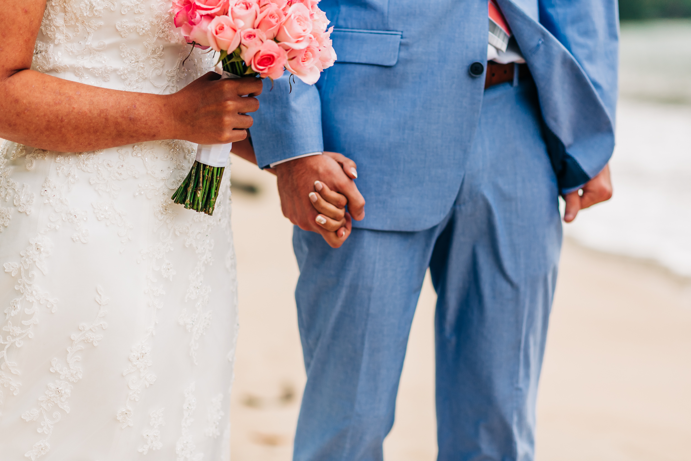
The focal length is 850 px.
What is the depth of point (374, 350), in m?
1.82
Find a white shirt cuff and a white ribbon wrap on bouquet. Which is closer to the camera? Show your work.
White shirt cuff: at (294, 159), depth ≈ 173.0 cm
White ribbon wrap on bouquet: at (215, 150), depth ≈ 151.7 cm
Compare the depths: 151.7 < 173.0
Closer: white ribbon wrap on bouquet
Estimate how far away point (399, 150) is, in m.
1.75
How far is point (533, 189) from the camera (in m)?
1.84
